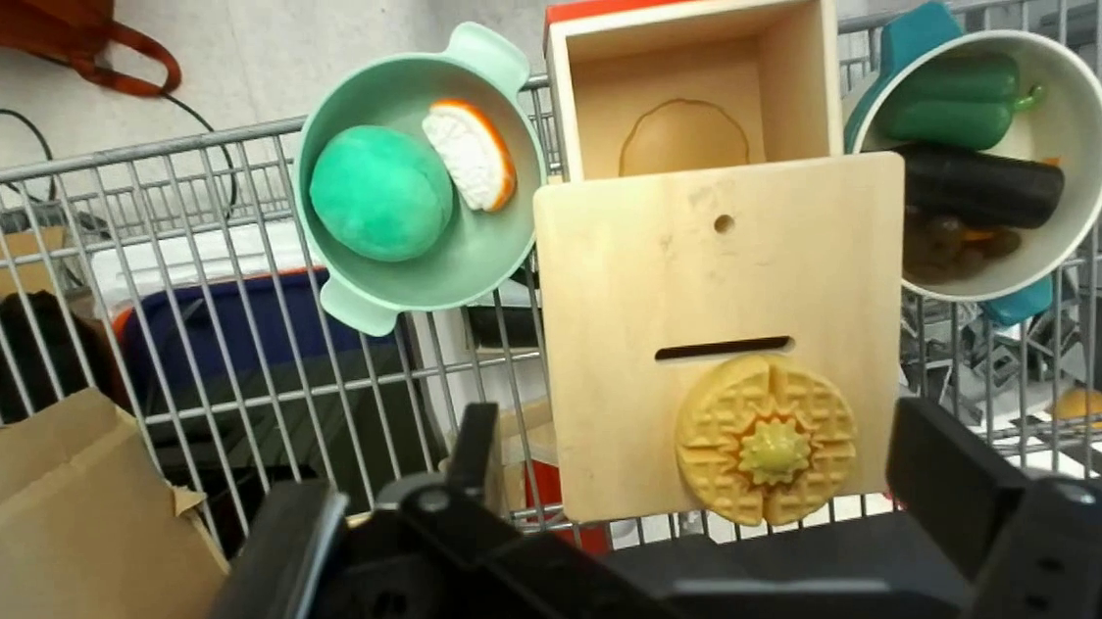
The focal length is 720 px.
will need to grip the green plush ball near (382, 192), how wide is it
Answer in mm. I'd put it at 66 mm.
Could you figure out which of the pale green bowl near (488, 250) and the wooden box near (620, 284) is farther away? The pale green bowl is further.
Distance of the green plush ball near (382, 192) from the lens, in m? It's roughly 0.321 m from the lens.
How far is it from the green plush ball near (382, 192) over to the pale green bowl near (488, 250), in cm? The distance is about 6.7 cm.
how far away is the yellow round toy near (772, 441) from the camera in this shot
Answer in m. The depth is 0.289 m.
